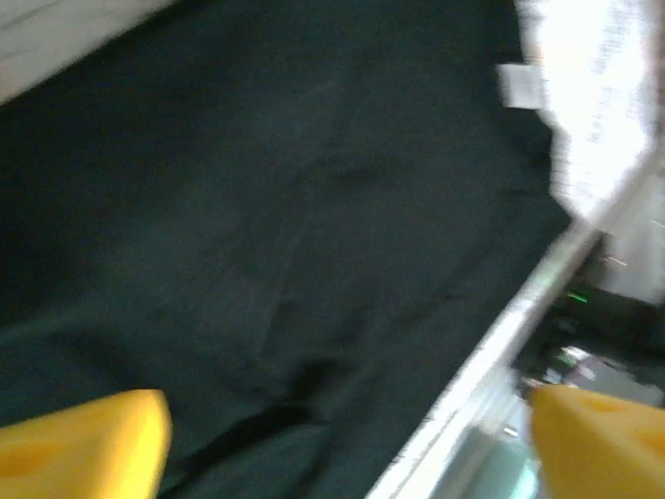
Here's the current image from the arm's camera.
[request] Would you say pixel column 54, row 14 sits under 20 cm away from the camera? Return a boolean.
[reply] true
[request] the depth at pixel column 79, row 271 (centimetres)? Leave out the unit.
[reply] 14.8
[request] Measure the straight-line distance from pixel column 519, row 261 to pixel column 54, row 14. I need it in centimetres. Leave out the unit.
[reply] 32.8
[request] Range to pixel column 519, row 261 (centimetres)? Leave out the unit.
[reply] 34.8
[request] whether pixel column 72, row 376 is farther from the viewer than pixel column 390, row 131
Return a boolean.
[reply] false
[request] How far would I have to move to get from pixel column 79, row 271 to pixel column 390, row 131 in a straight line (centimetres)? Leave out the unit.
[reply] 16.1
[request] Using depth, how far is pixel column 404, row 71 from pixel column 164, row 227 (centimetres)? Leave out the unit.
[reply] 15.2
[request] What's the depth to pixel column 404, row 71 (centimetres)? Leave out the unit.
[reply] 23.5
